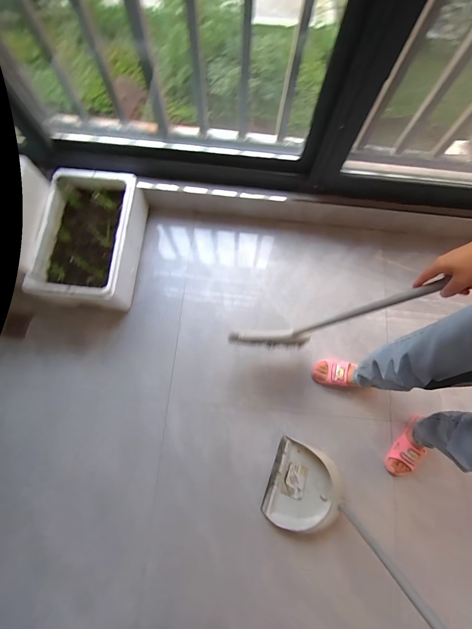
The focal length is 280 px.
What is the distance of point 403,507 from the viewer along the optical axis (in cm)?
94.2

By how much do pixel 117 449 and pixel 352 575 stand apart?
2.913 ft

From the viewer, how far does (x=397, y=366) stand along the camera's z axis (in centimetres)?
66.6

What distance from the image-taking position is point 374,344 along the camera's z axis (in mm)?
1017

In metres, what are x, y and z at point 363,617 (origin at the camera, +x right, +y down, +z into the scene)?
(0.399, 0.946, 0.874)

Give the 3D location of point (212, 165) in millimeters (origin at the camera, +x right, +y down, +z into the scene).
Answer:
(-86, -536, 1012)

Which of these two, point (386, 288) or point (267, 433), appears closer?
point (267, 433)

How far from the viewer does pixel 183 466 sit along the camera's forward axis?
0.959 metres

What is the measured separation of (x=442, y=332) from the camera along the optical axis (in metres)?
0.556

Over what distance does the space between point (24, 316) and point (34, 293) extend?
25.1cm

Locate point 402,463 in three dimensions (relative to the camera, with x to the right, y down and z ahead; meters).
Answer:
(0.547, 0.490, 0.921)

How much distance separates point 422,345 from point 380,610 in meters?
0.916

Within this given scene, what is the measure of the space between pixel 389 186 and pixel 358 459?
0.945 metres

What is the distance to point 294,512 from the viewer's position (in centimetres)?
88.6

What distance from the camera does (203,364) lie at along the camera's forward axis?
1.024 metres

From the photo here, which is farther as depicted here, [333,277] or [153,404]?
[333,277]

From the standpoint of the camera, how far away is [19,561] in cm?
95.5

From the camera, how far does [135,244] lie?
1084mm

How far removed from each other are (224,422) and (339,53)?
111.2 centimetres

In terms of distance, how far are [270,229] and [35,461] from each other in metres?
1.286
